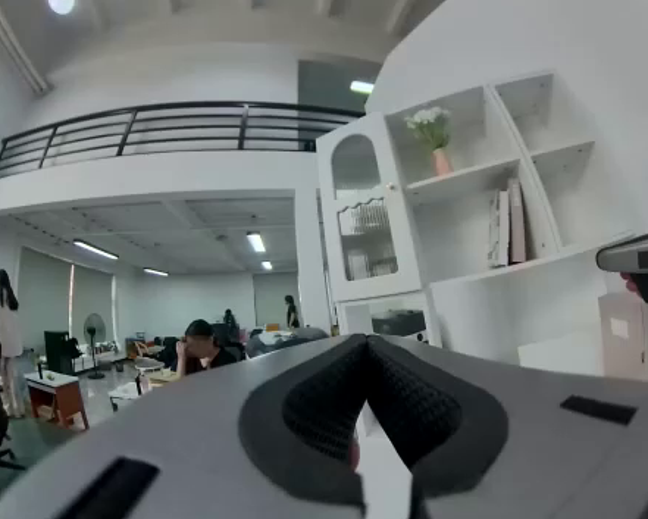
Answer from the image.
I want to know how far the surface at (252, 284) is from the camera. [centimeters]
640.9
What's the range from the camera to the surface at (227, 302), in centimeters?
613.4
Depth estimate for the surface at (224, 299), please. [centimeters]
612.3
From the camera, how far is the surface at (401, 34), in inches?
99.7
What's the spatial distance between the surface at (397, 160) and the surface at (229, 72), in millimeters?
3263
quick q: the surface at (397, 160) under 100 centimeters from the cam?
Yes
